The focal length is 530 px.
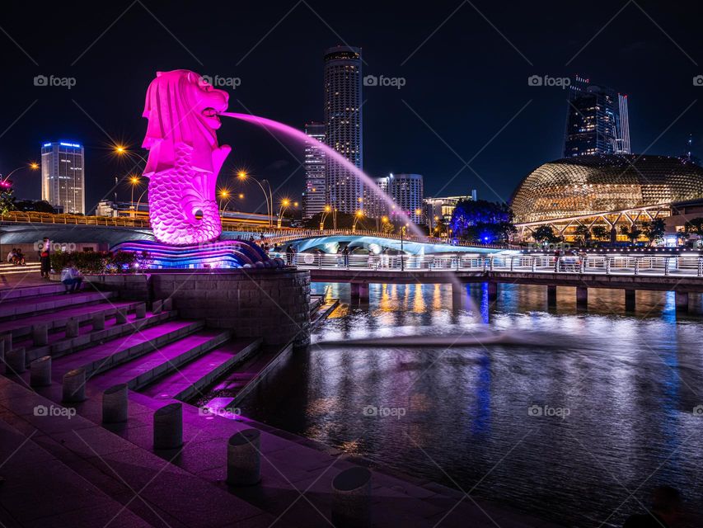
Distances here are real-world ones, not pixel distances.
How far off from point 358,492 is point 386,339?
1913 centimetres

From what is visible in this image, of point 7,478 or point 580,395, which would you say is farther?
point 580,395

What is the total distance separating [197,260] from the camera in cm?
2100

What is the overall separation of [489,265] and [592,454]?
25.7 m

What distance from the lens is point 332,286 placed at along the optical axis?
2180 inches

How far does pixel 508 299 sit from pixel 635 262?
13577mm

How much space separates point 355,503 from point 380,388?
10448mm

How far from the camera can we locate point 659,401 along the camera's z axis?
45.7 ft

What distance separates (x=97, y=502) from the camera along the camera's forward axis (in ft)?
16.9

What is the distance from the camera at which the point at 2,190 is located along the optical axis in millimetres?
37198

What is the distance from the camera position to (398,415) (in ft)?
41.4

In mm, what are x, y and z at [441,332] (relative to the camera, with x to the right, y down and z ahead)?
(4476, 3385, 26259)

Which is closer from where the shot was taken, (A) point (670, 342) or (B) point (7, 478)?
(B) point (7, 478)

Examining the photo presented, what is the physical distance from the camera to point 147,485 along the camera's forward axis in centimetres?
591

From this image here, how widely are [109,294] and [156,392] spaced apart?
7907 millimetres

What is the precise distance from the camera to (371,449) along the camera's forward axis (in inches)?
401

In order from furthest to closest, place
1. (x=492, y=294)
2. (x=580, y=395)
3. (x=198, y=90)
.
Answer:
(x=492, y=294), (x=198, y=90), (x=580, y=395)

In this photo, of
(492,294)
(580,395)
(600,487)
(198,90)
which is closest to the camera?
(600,487)

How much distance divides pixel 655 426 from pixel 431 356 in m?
9.08

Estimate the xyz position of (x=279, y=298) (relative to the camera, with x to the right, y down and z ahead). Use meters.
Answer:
(-2.60, 1.25, 19.44)

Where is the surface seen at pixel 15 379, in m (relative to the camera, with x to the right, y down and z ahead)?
(-5.98, 2.05, 9.64)

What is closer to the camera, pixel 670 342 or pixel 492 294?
pixel 670 342

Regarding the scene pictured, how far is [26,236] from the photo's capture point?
5522 cm
